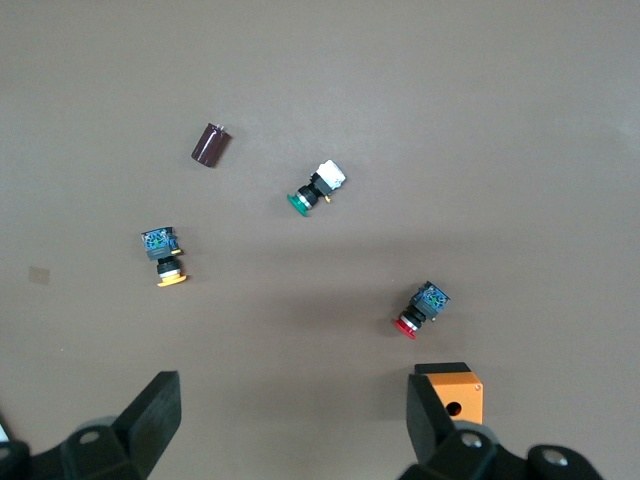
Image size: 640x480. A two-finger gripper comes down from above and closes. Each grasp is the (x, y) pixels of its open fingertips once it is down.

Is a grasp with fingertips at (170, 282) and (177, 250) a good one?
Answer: No

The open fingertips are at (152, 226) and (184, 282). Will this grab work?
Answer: Yes

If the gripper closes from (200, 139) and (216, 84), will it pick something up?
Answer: No

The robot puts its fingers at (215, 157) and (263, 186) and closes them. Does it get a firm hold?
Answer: No

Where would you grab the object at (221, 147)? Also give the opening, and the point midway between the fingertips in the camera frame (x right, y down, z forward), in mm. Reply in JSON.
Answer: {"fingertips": [[196, 137], [229, 155]], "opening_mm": 50, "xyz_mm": [-148, -129, 523]}

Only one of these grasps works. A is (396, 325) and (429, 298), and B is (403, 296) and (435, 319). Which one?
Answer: B

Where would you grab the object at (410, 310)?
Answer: [[404, 280], [429, 331]]

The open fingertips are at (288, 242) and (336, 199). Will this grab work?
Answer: No

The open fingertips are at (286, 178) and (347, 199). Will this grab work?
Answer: Yes

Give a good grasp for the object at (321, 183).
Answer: [[303, 173], [332, 205]]

